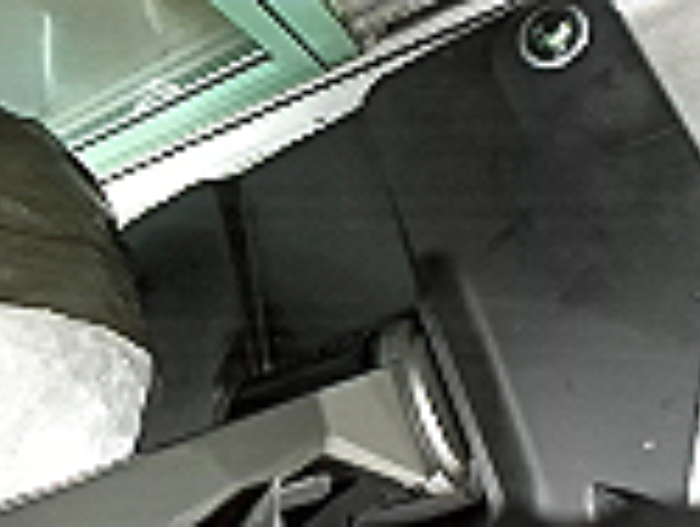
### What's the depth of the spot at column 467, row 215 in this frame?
Approximately 42.4 cm.

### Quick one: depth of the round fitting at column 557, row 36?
40.6 cm from the camera.

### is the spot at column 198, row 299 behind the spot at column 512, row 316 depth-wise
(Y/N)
Y.

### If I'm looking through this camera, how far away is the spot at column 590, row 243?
I'd say 37.9 cm.

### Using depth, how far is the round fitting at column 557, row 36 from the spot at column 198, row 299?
My estimate is 42.9 cm.

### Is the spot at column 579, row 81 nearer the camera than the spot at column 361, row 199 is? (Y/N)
Y.

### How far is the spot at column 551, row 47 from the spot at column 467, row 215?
Best guess: 15.3 cm.

